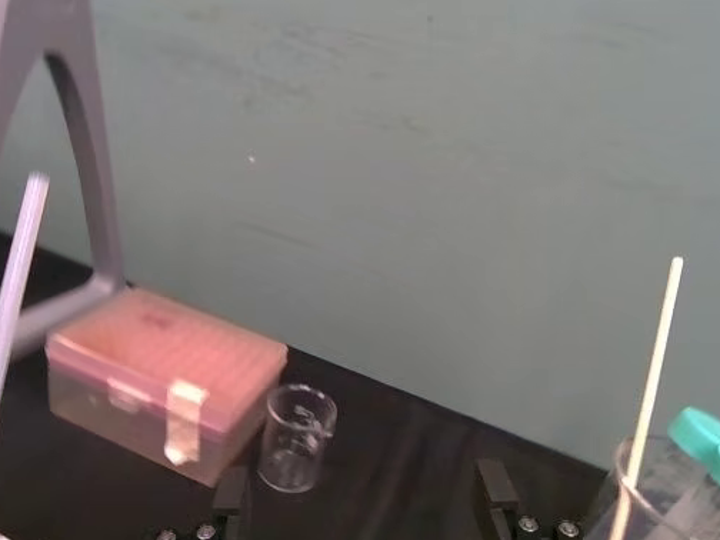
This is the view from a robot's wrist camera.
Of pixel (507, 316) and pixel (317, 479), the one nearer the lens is pixel (317, 479).
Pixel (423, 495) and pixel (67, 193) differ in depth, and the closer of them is pixel (423, 495).
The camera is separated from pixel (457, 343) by 710 mm.
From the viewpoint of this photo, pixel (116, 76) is 722 mm away.
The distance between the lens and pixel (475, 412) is 731 mm.
